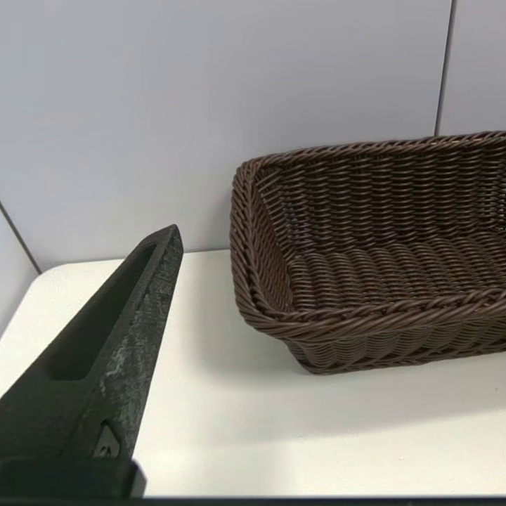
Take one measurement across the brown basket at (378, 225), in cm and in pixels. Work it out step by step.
Physical size ≈ 18.9 cm
Edge pixels: (450, 136), (474, 354)
Size in pixels = sqrt((474 - 450)^2 + (354 - 136)^2) = 219 px
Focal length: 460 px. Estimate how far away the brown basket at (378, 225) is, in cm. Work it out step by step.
Distance = focal length * physical size / size in pixels = 460 * 18.9 / 219 = 39.7 cm
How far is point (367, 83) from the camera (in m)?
0.373
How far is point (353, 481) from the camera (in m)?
0.288
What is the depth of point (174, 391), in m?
0.346
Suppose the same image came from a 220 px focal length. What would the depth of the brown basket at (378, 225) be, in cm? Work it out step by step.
Distance = focal length * physical size / size in pixels = 220 * 18.9 / 219 = 19.0 cm
